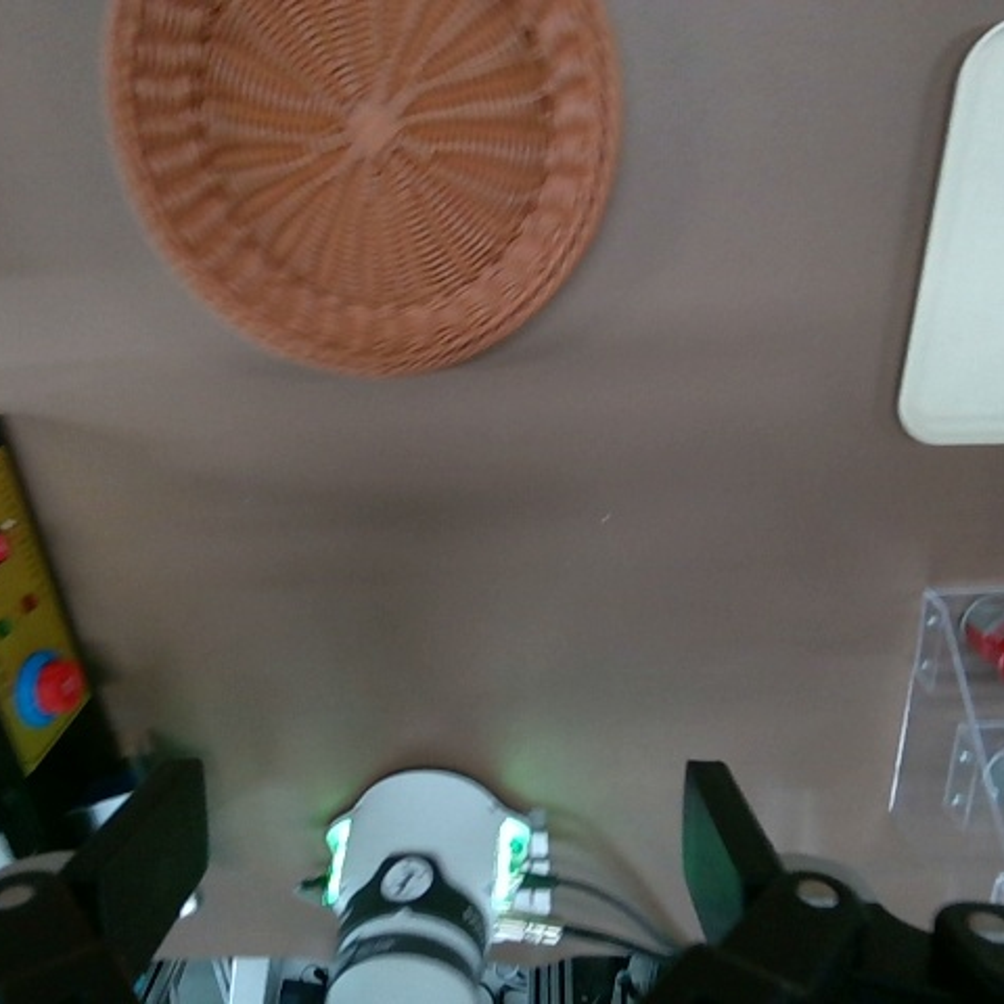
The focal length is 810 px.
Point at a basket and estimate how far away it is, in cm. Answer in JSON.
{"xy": [373, 178], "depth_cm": 51.5}
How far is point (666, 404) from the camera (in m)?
0.584
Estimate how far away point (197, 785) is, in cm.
14.7
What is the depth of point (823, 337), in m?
0.560
